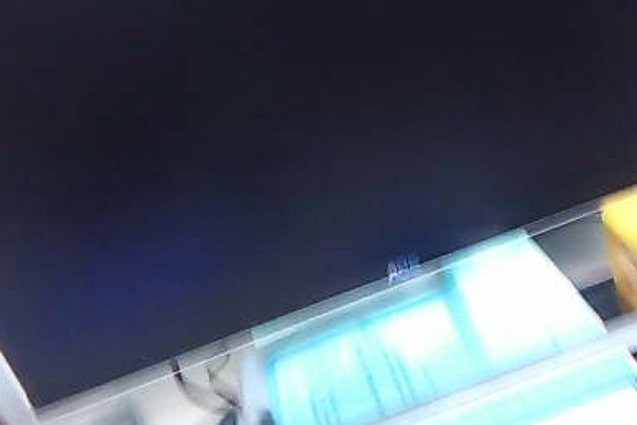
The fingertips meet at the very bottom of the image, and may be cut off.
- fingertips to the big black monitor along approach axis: 33.8 centimeters.
